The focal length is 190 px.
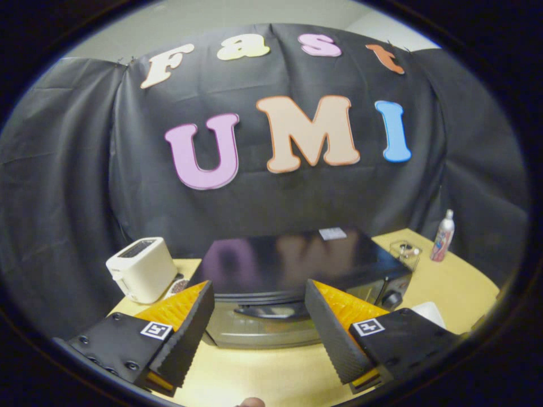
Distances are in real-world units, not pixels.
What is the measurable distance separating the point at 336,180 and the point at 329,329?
65.4 cm

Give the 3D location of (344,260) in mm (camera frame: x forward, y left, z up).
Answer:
(270, -118, -104)

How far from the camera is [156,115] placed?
58.0 centimetres

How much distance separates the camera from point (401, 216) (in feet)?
2.351

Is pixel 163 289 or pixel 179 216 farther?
pixel 179 216

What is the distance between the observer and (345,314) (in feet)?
0.269

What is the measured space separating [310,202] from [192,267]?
0.530 metres

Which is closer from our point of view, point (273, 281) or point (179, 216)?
point (273, 281)

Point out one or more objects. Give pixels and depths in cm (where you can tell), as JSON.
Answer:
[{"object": "round knob", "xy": [393, 299], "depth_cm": 18.8}, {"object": "upright white spray bottle", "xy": [443, 235]}, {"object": "pale wall", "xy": [236, 17]}, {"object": "light wooden bench", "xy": [258, 373]}, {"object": "dark handle", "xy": [272, 311], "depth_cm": 19.1}, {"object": "cream pop-up toaster", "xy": [142, 269], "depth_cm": 35.4}]

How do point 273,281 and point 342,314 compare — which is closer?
point 342,314

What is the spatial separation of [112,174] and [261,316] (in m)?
0.932

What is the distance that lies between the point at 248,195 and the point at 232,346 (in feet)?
1.809

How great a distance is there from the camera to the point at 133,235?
701mm

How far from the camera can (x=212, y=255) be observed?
1.128 ft

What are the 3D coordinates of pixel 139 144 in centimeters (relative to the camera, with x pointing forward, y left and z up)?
(60.7, 55.6, 29.6)

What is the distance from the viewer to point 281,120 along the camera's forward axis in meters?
0.601

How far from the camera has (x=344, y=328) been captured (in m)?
0.067

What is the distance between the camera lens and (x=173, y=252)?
729mm
